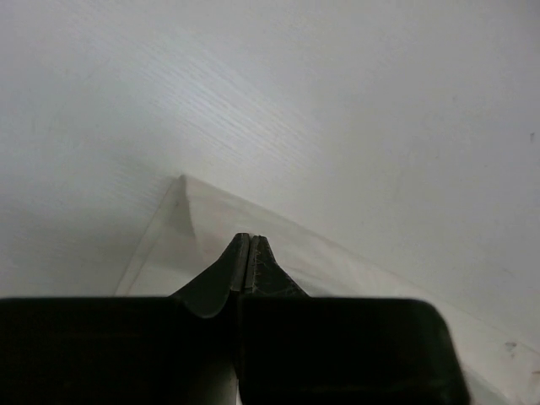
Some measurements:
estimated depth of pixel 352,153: 11.4 inches
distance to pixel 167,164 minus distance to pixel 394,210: -2.8 inches
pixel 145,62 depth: 8.9 inches
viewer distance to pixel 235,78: 9.8 inches
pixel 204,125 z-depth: 9.7 inches
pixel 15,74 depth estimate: 8.0 inches
